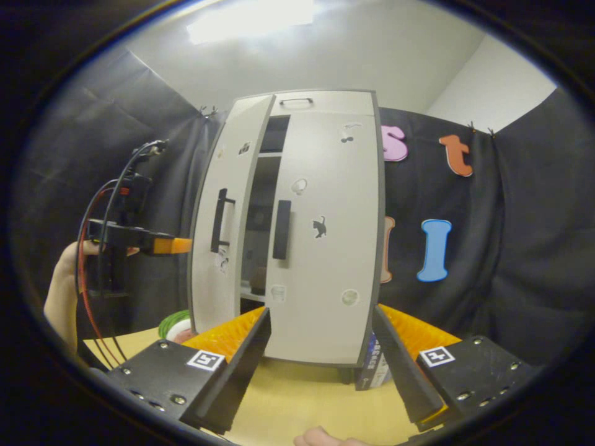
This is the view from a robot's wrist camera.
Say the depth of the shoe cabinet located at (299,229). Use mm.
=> Approx. 459 millimetres
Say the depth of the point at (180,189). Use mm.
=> Approx. 836 millimetres
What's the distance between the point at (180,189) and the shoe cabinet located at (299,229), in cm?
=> Approx. 72.0 centimetres
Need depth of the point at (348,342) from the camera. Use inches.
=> Approx. 15.2 inches
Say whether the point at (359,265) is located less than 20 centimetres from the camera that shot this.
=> No
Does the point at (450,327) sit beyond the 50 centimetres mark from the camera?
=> Yes
